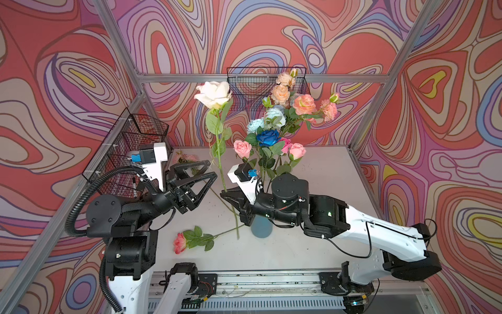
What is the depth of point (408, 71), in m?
0.854
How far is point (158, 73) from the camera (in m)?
0.914
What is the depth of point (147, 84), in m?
0.946
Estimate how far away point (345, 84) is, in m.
0.982
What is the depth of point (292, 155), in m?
0.629
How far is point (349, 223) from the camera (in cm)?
38.8
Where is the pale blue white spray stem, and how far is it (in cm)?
(273, 117), 63.6 cm
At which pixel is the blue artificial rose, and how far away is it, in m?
(271, 143), 0.588 m
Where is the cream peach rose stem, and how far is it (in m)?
(280, 93), 0.723 m
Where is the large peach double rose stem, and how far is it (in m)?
(304, 108), 0.671 m
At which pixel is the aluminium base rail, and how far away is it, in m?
(239, 292), 0.733 m
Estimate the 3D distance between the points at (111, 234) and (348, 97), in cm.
115.4
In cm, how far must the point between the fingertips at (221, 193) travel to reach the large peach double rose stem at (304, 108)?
41.4
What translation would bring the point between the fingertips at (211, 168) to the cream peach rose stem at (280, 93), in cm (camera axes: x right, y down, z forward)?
19.8, -28.0, 29.0
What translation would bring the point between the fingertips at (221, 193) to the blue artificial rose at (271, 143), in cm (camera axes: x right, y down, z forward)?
13.8, -14.1, 8.2
